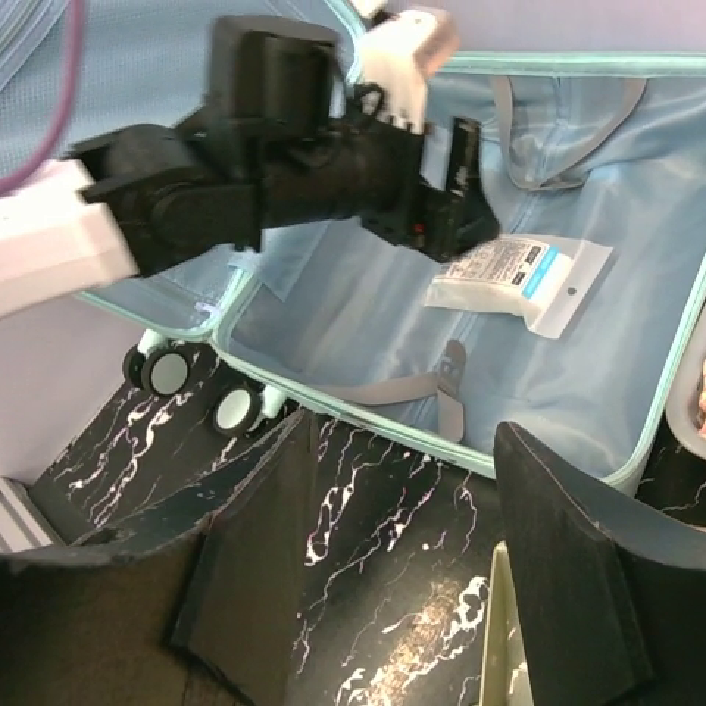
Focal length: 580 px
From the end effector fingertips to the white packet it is 406 millimeters.
